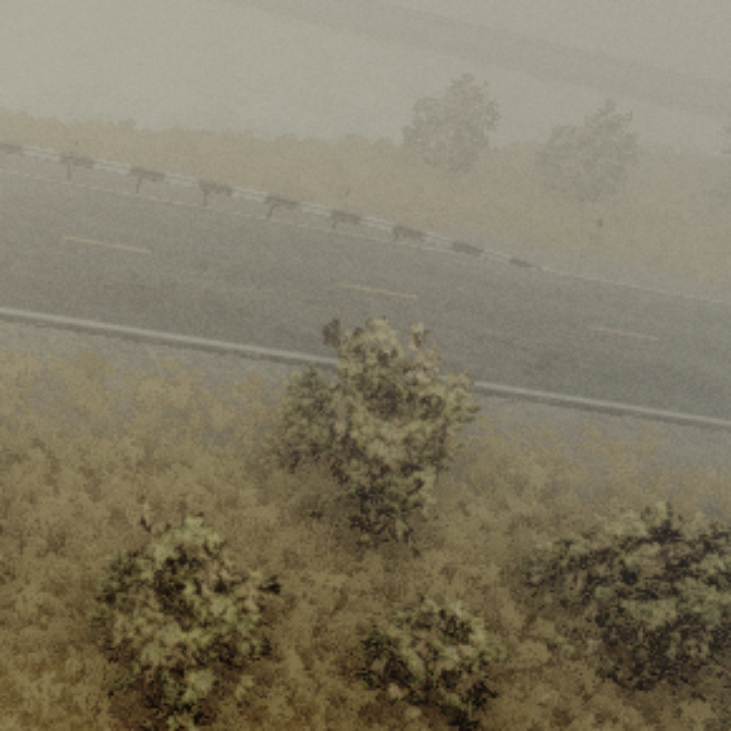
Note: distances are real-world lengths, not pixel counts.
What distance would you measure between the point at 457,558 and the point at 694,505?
20.2ft

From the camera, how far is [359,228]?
27.0m

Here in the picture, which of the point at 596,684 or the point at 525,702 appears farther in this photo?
the point at 596,684

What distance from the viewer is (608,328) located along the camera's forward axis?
25.5m

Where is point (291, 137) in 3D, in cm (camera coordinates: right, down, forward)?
(-300, -802, 3106)

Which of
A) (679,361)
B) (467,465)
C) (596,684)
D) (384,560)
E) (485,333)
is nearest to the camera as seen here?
(596,684)

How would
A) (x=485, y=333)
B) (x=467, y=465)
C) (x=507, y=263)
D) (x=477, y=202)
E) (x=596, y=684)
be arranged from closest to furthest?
(x=596, y=684), (x=467, y=465), (x=485, y=333), (x=507, y=263), (x=477, y=202)

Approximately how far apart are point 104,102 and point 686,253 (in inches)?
879

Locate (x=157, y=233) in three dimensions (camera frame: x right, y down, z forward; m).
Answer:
(-5.72, -3.50, 21.98)

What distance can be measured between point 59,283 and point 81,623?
32.1 feet

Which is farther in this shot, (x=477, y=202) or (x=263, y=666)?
(x=477, y=202)

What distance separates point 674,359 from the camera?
2519 cm

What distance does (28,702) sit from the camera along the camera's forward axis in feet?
33.1

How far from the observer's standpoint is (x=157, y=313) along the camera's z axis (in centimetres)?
1879

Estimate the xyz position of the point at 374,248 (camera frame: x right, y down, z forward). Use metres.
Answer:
(0.01, -3.30, 25.54)

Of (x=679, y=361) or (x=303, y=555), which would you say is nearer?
(x=303, y=555)

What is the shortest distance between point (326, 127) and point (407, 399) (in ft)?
78.1
